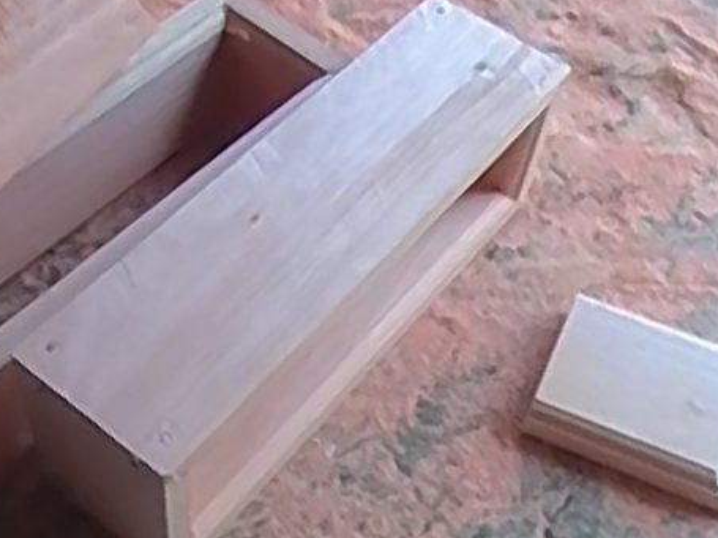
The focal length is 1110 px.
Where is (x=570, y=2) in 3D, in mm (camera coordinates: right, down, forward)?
(188, -238, 1010)

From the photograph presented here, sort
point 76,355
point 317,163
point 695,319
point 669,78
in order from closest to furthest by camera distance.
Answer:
point 76,355 < point 317,163 < point 695,319 < point 669,78

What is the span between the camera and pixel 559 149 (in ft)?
2.94

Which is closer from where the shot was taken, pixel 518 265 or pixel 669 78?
pixel 518 265

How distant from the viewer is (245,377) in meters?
0.58

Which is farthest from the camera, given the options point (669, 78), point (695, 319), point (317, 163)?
point (669, 78)

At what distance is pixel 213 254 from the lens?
624mm

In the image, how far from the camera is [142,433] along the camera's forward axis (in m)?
0.55

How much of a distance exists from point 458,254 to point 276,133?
18.0cm

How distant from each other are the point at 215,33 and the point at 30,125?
179 mm

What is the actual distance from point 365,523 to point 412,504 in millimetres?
33

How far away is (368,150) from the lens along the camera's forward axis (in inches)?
26.91

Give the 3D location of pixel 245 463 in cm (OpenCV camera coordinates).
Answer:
(-6.9, 11.9, 67.6)

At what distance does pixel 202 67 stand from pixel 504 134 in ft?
0.77

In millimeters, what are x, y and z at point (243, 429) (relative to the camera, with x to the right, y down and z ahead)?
(-70, 98, 671)

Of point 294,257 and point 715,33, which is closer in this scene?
point 294,257

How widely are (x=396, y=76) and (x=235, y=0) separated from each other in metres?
0.15

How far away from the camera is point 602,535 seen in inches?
27.31

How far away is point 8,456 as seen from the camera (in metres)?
0.67

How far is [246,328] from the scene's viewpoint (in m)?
0.59

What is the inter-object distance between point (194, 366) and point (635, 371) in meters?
0.30

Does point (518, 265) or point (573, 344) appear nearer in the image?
point (573, 344)

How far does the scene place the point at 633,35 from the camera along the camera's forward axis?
3.239 feet
